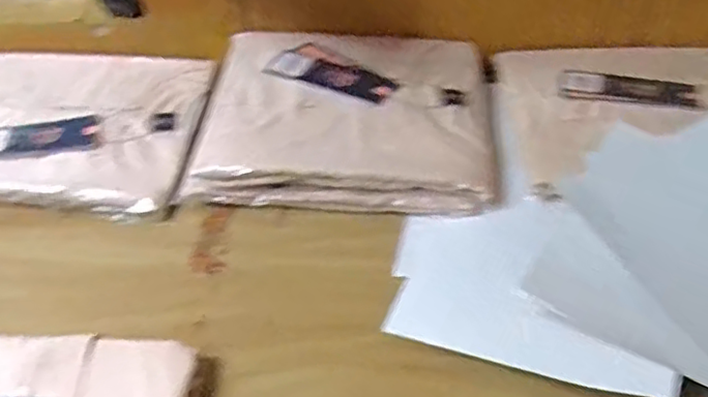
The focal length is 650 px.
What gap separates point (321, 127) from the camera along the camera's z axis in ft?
1.915

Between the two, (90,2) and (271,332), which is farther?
(90,2)

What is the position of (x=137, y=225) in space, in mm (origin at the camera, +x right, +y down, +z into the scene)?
(-193, 24, 581)

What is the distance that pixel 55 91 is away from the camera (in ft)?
2.212

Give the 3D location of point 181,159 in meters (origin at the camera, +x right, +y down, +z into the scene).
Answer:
(-0.165, -0.037, 0.625)

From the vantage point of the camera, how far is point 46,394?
44.2 cm

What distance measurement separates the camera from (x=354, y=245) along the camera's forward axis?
1.837 ft

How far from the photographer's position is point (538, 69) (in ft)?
2.145

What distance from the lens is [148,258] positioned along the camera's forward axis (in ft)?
1.822

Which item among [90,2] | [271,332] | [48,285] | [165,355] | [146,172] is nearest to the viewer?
[165,355]

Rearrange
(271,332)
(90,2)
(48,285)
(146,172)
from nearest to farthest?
(271,332), (48,285), (146,172), (90,2)

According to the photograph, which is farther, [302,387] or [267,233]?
[267,233]

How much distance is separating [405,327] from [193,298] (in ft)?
0.567

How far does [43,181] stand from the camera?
0.599m

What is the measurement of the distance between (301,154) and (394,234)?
0.346 ft

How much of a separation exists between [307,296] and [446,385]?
5.16 inches

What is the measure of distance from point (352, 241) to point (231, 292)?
0.110 m

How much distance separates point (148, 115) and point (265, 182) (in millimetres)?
165

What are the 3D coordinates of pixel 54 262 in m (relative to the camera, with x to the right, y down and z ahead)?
(-0.258, 0.055, 0.564)

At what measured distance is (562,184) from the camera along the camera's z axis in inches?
21.13

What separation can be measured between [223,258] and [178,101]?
0.666 ft

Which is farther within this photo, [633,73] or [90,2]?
[90,2]

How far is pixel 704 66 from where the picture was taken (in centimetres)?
65.1
